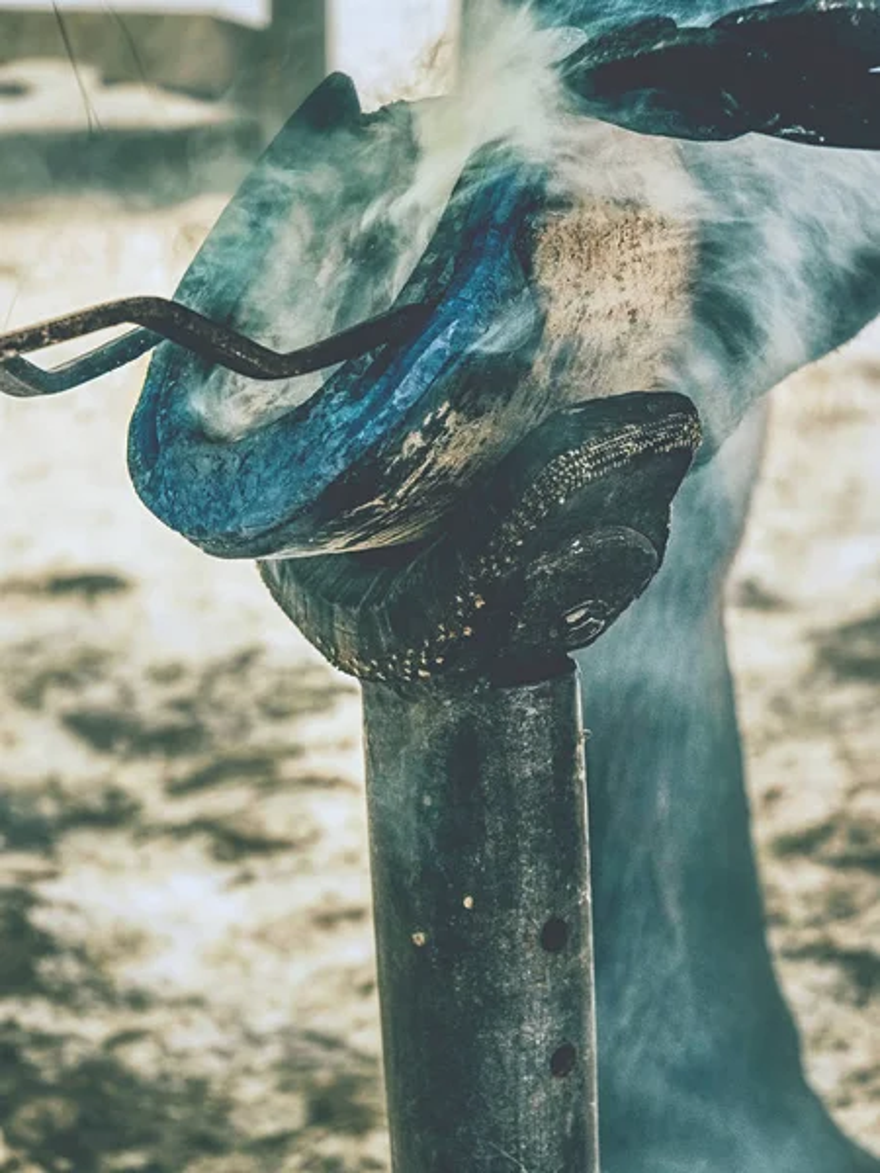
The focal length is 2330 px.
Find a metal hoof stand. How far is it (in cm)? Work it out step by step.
Pixel: (485, 923)
Opposite edges: (474, 685), (497, 1170)
Size in the image = √((497 − 474)² + (1170 − 685)²) = 486 px
Actual size ≈ 14.5 cm
Distance = focal length × actual size ÷ size in the image = 2330 × 14.5 ÷ 486 = 69.5 cm
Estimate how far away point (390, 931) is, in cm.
71.4
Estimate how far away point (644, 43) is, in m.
0.600
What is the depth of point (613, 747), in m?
0.868
